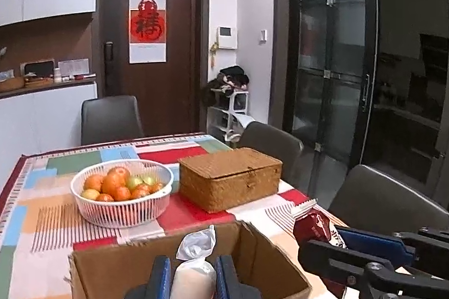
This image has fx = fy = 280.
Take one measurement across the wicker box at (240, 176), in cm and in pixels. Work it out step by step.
True size: about 28.5 cm
Opposite edges: (179, 189), (281, 169)
Size in the image = sqrt((281 - 179)^2 + (189 - 169)^2) = 104 px
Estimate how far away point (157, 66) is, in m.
2.365
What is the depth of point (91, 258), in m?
0.318
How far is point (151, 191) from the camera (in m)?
0.675
